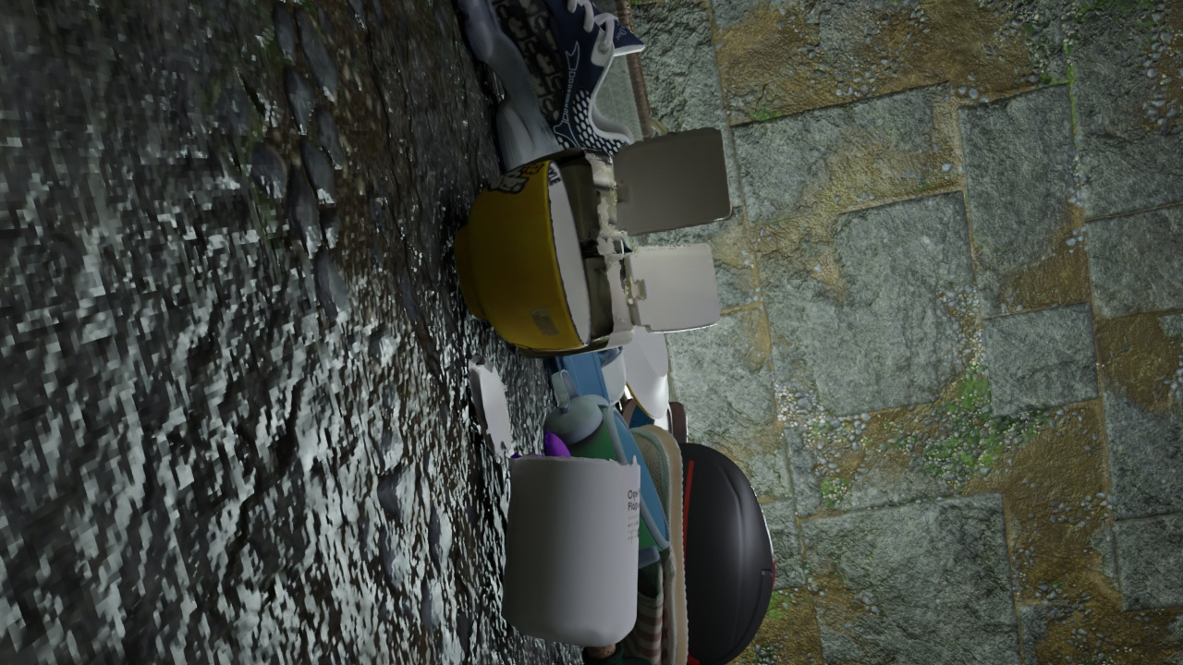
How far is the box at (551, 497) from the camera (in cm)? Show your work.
Edges: (489, 367), (525, 635)
True span ≈ 15.7 cm
Span in pixels = √((525 - 489)² + (635 - 367)²) = 270 px
Focal length ≈ 850 px
Distance from the camera = focal length · true span / span in pixels = 850 · 15.7 / 270 = 49.4 cm
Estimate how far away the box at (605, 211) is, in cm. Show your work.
Edges: (497, 326), (710, 325)
True span ≈ 15.4 cm
Span in pixels = √((710 - 497)² + (326 - 325)²) = 213 px
Distance from the camera = focal length · true span / span in pixels = 850 · 15.4 / 213 = 61.5 cm
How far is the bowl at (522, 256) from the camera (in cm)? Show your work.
Edges: (517, 167), (558, 353)
True span ≈ 11.8 cm
Span in pixels = √((558 - 517)² + (353 - 167)²) = 190 px
Distance from the camera = focal length · true span / span in pixels = 850 · 11.8 / 190 = 52.8 cm
